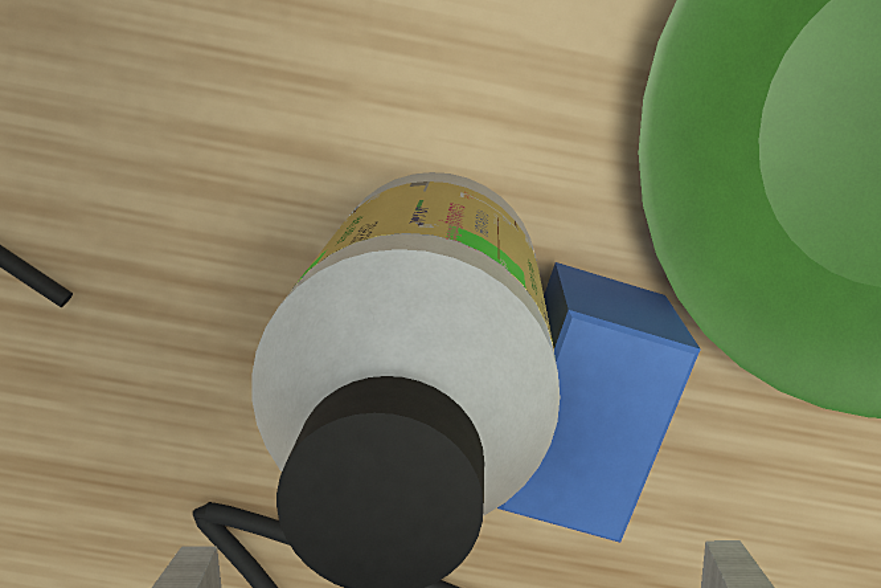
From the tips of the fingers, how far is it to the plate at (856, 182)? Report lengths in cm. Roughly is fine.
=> 16 cm in a straight line.
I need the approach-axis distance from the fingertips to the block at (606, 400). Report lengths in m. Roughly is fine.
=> Looks like 0.07 m.
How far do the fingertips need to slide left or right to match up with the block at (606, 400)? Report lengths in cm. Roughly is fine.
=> It's 3 cm to the right.
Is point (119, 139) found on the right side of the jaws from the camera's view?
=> no
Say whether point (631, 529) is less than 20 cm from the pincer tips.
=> yes
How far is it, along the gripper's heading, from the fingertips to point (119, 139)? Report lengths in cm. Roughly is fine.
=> Roughly 12 cm ahead of the tips.
